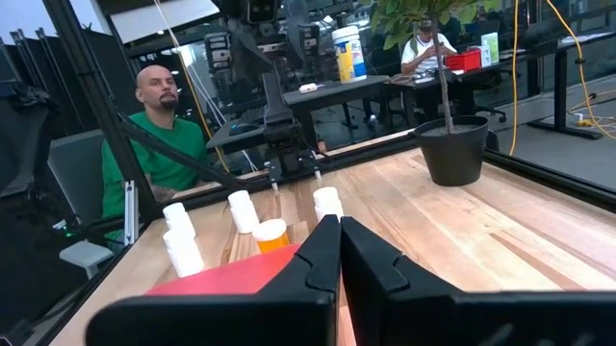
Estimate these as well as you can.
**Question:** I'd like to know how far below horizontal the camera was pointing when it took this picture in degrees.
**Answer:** 18 degrees

